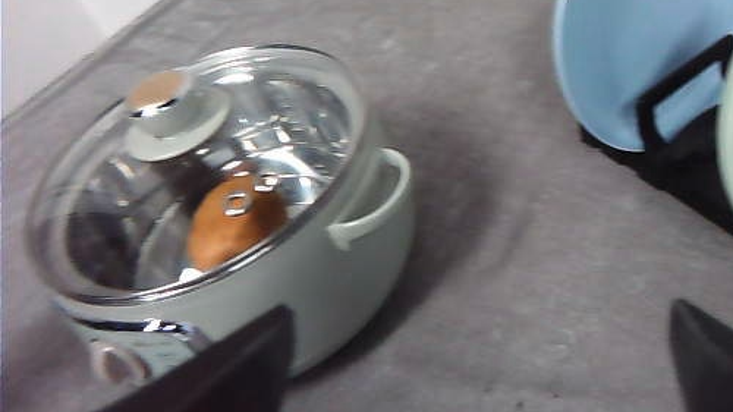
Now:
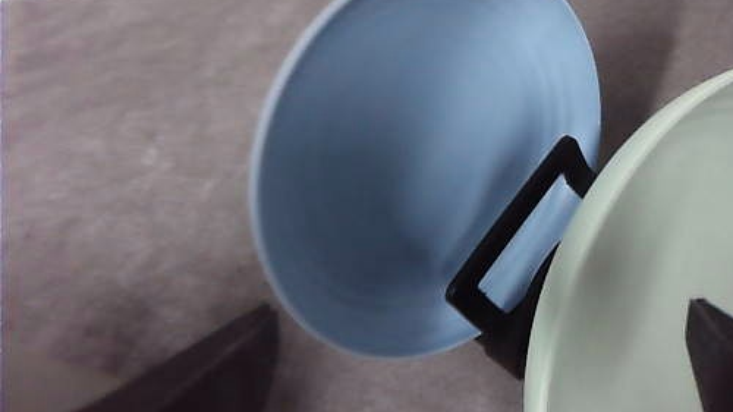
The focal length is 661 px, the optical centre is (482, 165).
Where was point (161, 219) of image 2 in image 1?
[394, 79]
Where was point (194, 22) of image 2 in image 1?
out of view
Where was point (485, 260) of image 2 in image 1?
[664, 89]
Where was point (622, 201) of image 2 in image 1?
out of view
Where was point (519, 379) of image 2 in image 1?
[659, 188]
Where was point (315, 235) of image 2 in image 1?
[574, 33]
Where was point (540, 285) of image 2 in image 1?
[686, 131]
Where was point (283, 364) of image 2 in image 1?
[483, 166]
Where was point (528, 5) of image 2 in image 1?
out of view
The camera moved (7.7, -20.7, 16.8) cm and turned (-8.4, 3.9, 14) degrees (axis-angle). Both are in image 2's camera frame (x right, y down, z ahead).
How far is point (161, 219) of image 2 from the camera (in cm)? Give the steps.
Same point in image 1: (394, 79)
Lens distortion: small
Corrected for the turn = (394, 79) rotated by (8.4, -3.9, -14) degrees = (314, 8)
Parallax in y = 8 - 219 = -211 px
Pixels from centre = 8 - 165 = -157 px
Depth = (focal length × move down - pixels from centre × move ahead) / parallax = (661 × (-20.7) - (-157) × 16.8) / (-211) = (-13682.7 - (-2637.6)) / (-211) = -11045.1 / (-211) = 52.3 cm
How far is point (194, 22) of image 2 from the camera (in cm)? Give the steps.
Same point in image 1: out of view, so can't triangulate
Depth ≈ 65.5 cm
